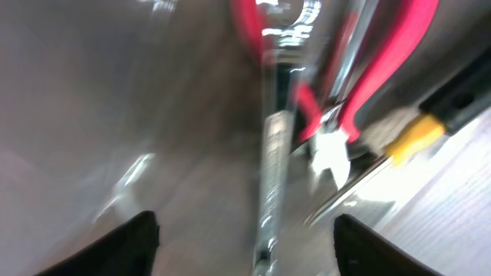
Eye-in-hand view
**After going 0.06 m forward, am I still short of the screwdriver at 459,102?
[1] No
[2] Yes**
[1] No

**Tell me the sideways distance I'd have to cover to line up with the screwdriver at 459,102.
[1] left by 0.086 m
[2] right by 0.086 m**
[2] right by 0.086 m

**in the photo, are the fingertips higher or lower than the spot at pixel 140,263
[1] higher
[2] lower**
[1] higher

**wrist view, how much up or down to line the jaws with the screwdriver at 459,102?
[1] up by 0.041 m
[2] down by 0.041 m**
[1] up by 0.041 m

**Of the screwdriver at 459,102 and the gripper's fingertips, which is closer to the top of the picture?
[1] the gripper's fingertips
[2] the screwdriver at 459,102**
[2] the screwdriver at 459,102

